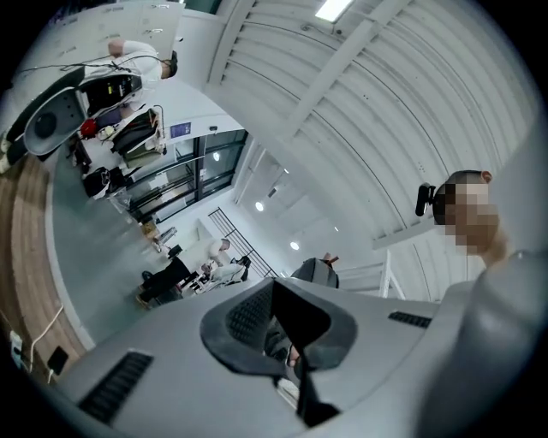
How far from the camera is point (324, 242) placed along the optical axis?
5.09 metres

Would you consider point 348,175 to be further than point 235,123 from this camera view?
No

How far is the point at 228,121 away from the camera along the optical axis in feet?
8.88

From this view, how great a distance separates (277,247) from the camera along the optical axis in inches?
280.15

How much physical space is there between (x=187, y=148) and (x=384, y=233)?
4677 mm

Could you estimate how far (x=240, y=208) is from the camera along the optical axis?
7165 millimetres

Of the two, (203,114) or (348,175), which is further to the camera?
(203,114)

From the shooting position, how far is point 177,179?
3.46 metres

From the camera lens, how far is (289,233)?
6.17m

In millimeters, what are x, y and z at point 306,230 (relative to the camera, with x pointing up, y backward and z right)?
(-549, -5435, 1409)

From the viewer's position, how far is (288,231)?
615.3cm

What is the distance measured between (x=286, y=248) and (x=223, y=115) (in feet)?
20.81

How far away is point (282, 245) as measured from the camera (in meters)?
6.99

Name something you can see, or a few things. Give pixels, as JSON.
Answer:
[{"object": "bag", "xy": [314, 272]}]

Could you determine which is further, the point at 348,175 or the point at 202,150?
the point at 202,150

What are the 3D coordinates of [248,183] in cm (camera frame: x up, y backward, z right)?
(162.6, -593.2, -115.9)

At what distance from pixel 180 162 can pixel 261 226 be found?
5057 millimetres

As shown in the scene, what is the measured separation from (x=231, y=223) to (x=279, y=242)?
276.9 centimetres
